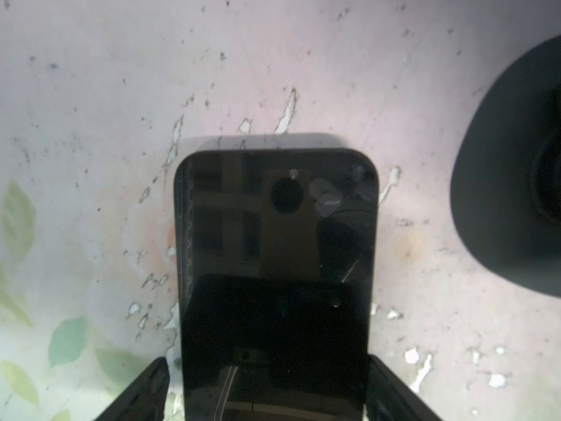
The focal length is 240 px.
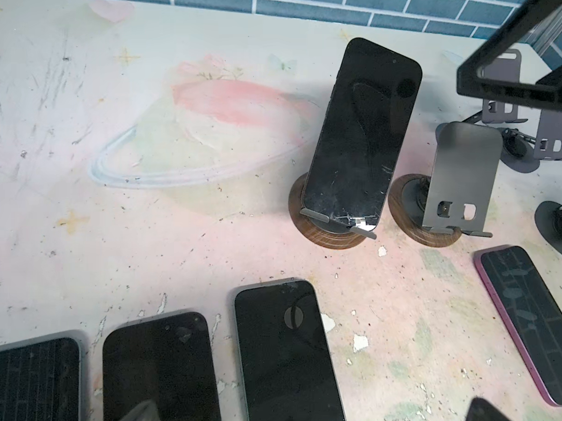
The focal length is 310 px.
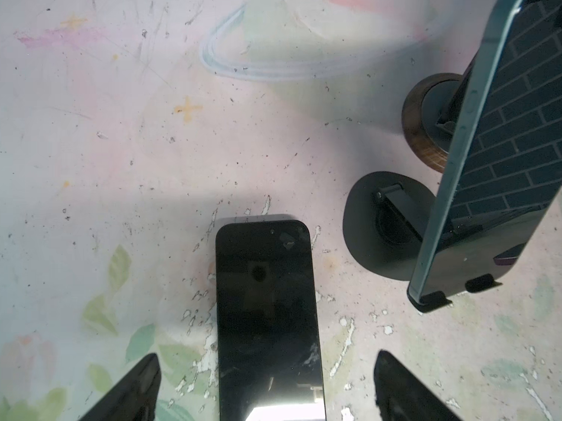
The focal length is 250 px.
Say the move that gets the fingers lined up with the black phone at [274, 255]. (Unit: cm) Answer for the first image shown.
0.5 cm to the right, 4.1 cm up
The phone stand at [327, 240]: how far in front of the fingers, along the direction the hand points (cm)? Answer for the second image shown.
21.2 cm
